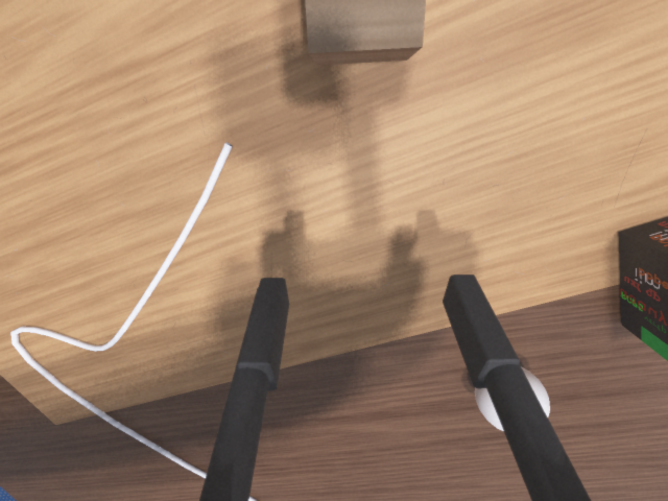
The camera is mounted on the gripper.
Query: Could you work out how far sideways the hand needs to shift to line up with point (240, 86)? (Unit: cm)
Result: Close to 5.4 cm to the left.
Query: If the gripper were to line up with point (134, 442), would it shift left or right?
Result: Point (134, 442)? left.
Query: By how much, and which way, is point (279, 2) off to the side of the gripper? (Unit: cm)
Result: Looks like 3.4 cm to the left.
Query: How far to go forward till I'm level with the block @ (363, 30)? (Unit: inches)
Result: About 2.0 in.
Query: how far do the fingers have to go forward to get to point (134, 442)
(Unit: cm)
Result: Estimated 2.3 cm.
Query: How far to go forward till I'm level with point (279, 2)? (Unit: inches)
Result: Still 3.4 in.
